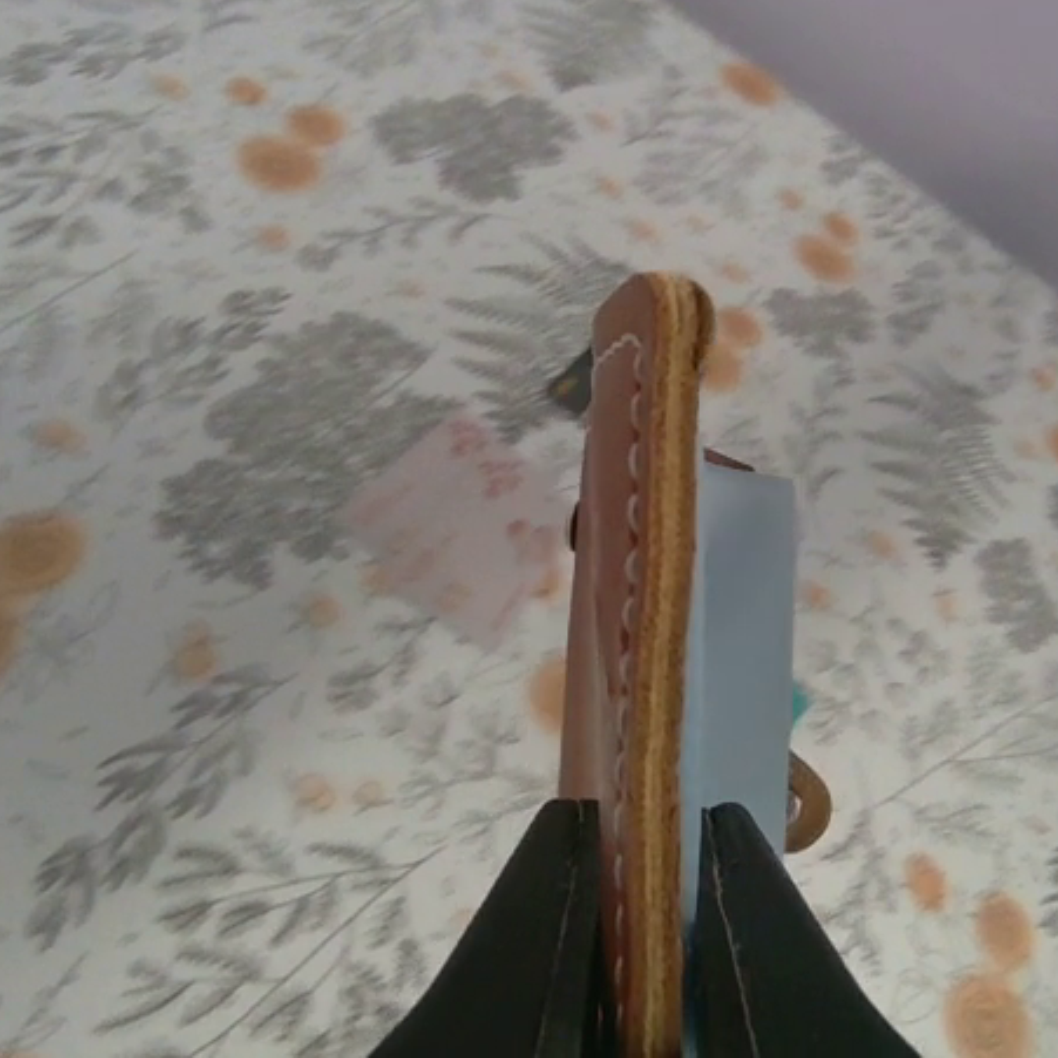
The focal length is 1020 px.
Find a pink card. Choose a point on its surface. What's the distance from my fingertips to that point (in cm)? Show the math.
Where the fingertips would meet: pixel (647, 859), depth ≈ 9.5 cm
Pink card: pixel (460, 517), depth ≈ 42.8 cm
Ahead = object depth − fingertip depth = 42.8 − 9.5 = 33.3 cm
Right of the fingertips ≈ -7.2 cm
Down from the fingertips ≈ -2.4 cm
Distance = √(ahead² + right² + down²) = √(33.3² + (-7.2)² + (-2.4)²) = 34.2 cm
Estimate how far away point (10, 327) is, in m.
0.397
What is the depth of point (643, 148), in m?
0.630
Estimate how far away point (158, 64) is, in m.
0.509
